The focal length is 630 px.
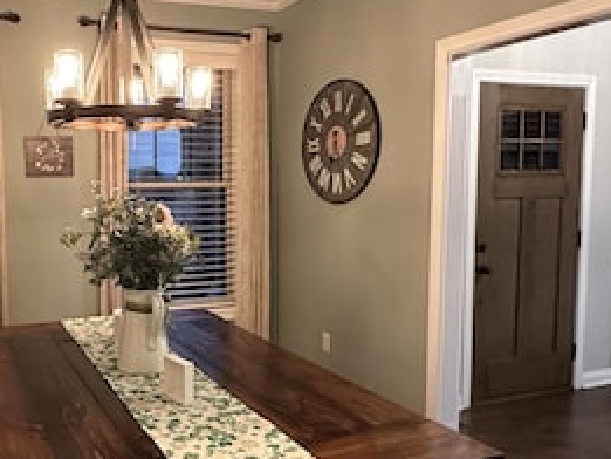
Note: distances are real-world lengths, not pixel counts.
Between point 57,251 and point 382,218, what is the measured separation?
6.53ft

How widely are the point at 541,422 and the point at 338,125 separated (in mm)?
2158

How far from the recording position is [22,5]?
3577 mm

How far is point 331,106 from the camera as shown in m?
4.12

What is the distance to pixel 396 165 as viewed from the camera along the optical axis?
366 centimetres

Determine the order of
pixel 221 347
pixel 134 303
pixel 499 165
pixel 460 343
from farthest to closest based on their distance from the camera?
pixel 499 165
pixel 460 343
pixel 221 347
pixel 134 303

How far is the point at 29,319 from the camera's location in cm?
371

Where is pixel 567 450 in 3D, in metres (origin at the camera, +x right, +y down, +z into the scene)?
(1.33, 1.19, 3.81)

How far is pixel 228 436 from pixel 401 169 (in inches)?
88.6

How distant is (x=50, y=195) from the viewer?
3.73 m

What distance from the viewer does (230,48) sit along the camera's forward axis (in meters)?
4.32

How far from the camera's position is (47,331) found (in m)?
2.64

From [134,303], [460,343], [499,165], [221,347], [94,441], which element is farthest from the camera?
[499,165]

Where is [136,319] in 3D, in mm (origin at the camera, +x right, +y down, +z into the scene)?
(-588, 313, 2107)

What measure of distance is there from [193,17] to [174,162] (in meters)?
0.99

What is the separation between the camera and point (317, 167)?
425 cm

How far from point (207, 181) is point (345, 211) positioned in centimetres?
102

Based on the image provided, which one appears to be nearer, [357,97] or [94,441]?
[94,441]

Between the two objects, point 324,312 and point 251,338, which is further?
point 324,312

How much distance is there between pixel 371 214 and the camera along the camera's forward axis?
12.6 feet

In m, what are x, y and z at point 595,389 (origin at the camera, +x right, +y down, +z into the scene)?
(1.91, 1.11, 4.98)

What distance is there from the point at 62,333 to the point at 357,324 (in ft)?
6.34

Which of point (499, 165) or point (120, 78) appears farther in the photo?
point (499, 165)
